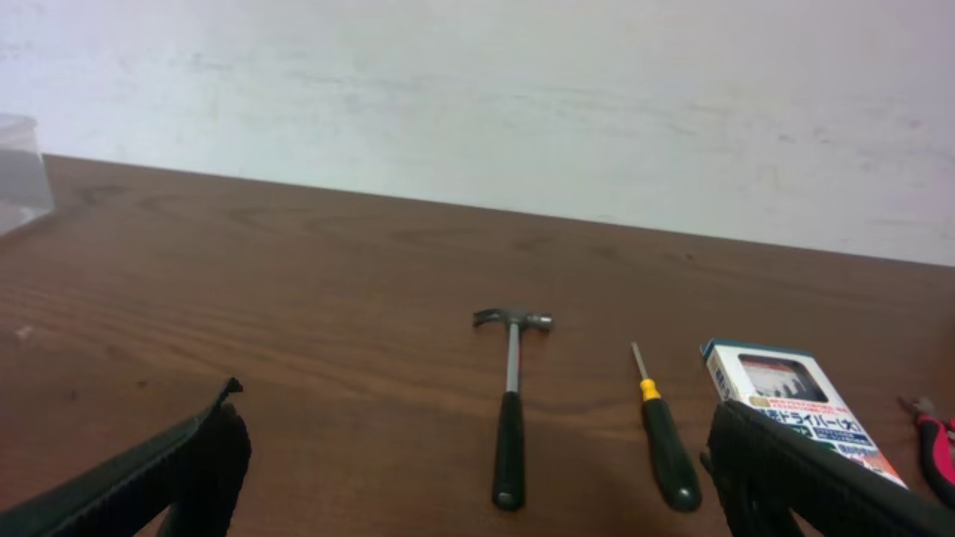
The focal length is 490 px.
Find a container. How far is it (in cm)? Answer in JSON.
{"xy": [24, 185], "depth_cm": 48.7}
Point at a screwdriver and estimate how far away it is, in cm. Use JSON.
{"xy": [675, 472], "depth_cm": 28.2}
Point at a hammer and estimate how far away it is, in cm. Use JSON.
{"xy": [523, 319], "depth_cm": 41.0}
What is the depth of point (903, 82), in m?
0.49
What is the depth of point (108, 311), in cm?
38.5
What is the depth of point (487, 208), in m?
0.62
